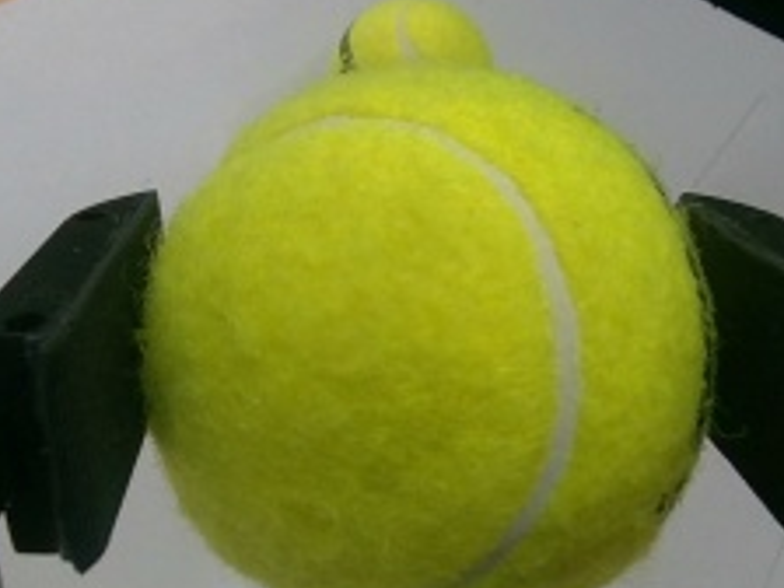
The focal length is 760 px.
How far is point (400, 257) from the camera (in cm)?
7.8
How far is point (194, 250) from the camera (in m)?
0.09
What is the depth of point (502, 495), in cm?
7.8
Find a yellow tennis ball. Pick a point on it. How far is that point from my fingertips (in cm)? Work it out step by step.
Where the fingertips would meet: at (400, 278), depth ~ 10.8 cm
Yellow tennis ball: at (425, 337), depth ~ 7.6 cm
Ahead = object depth - fingertip depth = 7.6 - 10.8 = -3.2 cm
Right of the fingertips ~ 0.1 cm
Down from the fingertips ~ 0.7 cm
Straight-line distance = sqrt(ahead**2 + right**2 + down**2) = sqrt((-3.2)**2 + 0.1**2 + 0.7**2) = 3.3 cm
